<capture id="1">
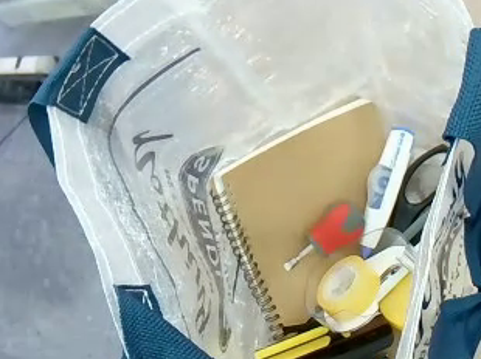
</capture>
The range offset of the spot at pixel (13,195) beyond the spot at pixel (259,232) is 120.6 centimeters.
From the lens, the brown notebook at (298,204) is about 46.2 centimeters away.
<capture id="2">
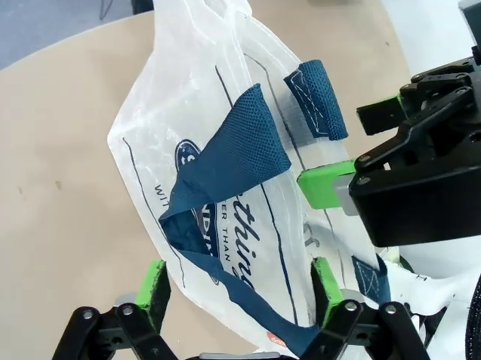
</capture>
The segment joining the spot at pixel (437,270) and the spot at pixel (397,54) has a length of 76.2 centimeters.
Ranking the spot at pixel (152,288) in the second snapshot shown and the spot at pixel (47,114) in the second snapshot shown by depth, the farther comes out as the spot at pixel (47,114) in the second snapshot shown.
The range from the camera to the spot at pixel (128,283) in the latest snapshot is 34.5 centimeters.
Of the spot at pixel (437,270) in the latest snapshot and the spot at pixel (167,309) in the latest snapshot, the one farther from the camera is the spot at pixel (437,270) in the latest snapshot.
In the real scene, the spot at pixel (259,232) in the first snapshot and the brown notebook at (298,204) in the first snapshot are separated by 4.0 centimeters, point to point.
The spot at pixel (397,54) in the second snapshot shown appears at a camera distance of 56.6 centimeters.
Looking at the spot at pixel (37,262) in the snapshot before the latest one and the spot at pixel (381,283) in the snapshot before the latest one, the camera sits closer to the spot at pixel (381,283) in the snapshot before the latest one.
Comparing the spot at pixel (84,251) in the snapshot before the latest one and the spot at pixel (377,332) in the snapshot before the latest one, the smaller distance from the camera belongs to the spot at pixel (377,332) in the snapshot before the latest one.
